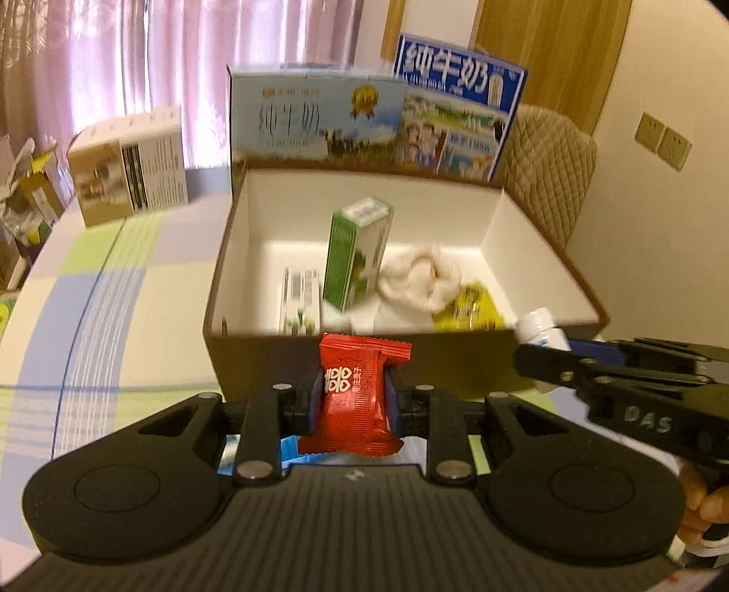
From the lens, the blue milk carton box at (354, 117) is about 48 cm away.
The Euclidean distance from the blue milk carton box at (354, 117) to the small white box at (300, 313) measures 33 cm.
